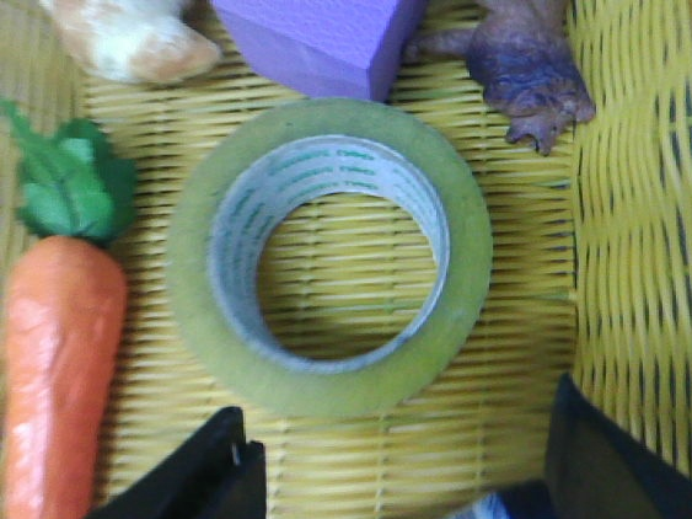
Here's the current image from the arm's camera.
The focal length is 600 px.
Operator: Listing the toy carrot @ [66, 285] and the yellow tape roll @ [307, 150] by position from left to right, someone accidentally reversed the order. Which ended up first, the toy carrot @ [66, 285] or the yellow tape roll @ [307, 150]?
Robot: the yellow tape roll
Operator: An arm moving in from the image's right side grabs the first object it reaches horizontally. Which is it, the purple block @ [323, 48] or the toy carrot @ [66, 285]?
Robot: the purple block
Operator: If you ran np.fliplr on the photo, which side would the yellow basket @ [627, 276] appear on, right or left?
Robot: left
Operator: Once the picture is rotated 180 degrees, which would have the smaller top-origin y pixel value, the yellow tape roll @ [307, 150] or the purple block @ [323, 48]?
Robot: the yellow tape roll
